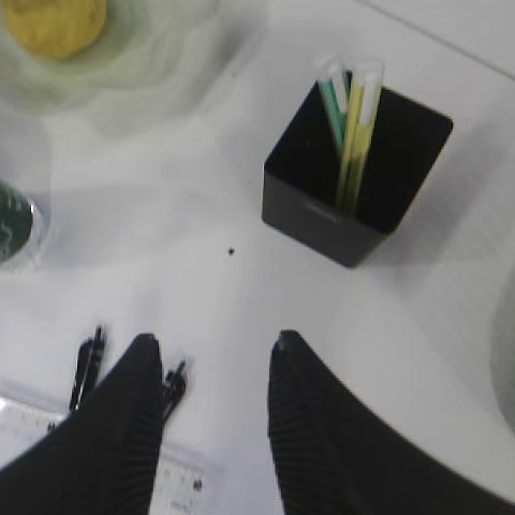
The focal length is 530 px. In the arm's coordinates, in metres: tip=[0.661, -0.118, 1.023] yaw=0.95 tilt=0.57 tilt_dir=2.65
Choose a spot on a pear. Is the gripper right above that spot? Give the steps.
Pear: at (54, 24)
Going straight down, the gripper lands at: (234, 323)
Gap right in the picture ≈ -0.124 m
Gap up in the picture ≈ 0.209 m
Picture right, in the arm's axes = (cos(yaw), sin(yaw)) = (cos(0.95), sin(0.95)) = (0.582, 0.813)
Picture up, in the arm's axes = (-sin(yaw), cos(yaw)) = (-0.813, 0.582)
Move = gap right × picture right + gap up × picture up = -0.124 × (0.582, 0.813) + 0.209 × (-0.813, 0.582) = (-0.242, 0.021) m
Target = tip + move = (0.661, -0.118) + (-0.242, 0.021) = (0.419, -0.097) m
Distance to move = √((-0.242)² + 0.021²) = 0.243 m
Lined up (within 0.02 m)? 0.243 ≥ 0.02, so no
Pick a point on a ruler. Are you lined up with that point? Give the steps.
Ruler: at (5, 413)
Going straight down, the gripper lands at: (234, 323)
Gap right in the picture ≈ -0.154 m
Gap up in the picture ≈ -0.058 m
Picture right, in the arm's axes = (cos(yaw), sin(yaw)) = (cos(0.95), sin(0.95)) = (0.582, 0.813)
Picture up, in the arm's axes = (-sin(yaw), cos(yaw)) = (-0.813, 0.582)
Move = gap right × picture right + gap up × picture up = -0.154 × (0.582, 0.813) + (-0.058) × (-0.813, 0.582) = (-0.042, -0.159) m
Target = tip + move = (0.661, -0.118) + (-0.042, -0.159) = (0.619, -0.277) m
Distance to move = √((-0.042)² + (-0.159)²) = 0.164 m
Lined up (within 0.02 m)? 0.164 ≥ 0.02, so no
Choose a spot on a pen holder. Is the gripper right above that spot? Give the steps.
Pen holder: at (315, 215)
Going straight down, the gripper lands at: (234, 323)
Gap right in the picture ≈ 0.047 m
Gap up in the picture ≈ 0.060 m
Picture right, in the arm's axes = (cos(yaw), sin(yaw)) = (cos(0.95), sin(0.95)) = (0.582, 0.813)
Picture up, in the arm's axes = (-sin(yaw), cos(yaw)) = (-0.813, 0.582)
Move = gap right × picture right + gap up × picture up = 0.047 × (0.582, 0.813) + 0.060 × (-0.813, 0.582) = (-0.021, 0.073) m
Target = tip + move = (0.661, -0.118) + (-0.021, 0.073) = (0.640, -0.045) m
Distance to move = √((-0.021)² + 0.073²) = 0.076 m
Lined up (within 0.02 m)? 0.076 ≥ 0.02, so no
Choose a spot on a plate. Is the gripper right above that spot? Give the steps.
Plate: at (161, 64)
Going straight down, the gripper lands at: (234, 323)
Gap right in the picture ≈ -0.055 m
Gap up in the picture ≈ 0.198 m
Picture right, in the arm's axes = (cos(yaw), sin(yaw)) = (cos(0.95), sin(0.95)) = (0.582, 0.813)
Picture up, in the arm's axes = (-sin(yaw), cos(yaw)) = (-0.813, 0.582)
Move = gap right × picture right + gap up × picture up = -0.055 × (0.582, 0.813) + 0.198 × (-0.813, 0.582) = (-0.193, 0.071) m
Target = tip + move = (0.661, -0.118) + (-0.193, 0.071) = (0.468, -0.047) m
Distance to move = √((-0.193)² + 0.071²) = 0.206 m
Lined up (within 0.02 m)? 0.206 ≥ 0.02, so no
